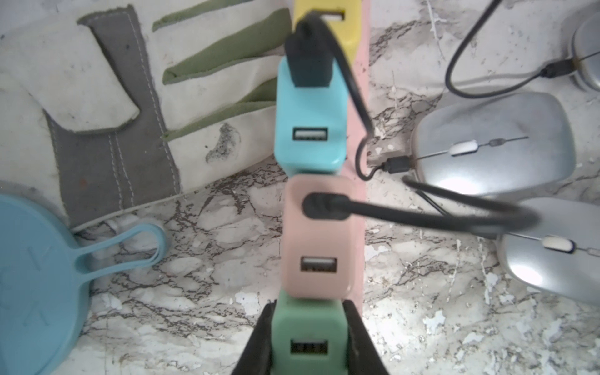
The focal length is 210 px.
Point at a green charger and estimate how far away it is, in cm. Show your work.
Pixel: (309, 323)
Edges: (271, 332), (348, 332)
Apparent size = 348 - 271 = 77 px
Real size ≈ 2.5 cm
Depth = focal length × real size / apparent size = 210 × 2.5 / 77 = 6.8 cm
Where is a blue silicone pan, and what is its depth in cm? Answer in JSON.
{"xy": [57, 264], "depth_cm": 13.0}
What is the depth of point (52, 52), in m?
0.138
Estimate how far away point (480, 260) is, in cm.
14.7
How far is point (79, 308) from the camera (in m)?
0.131
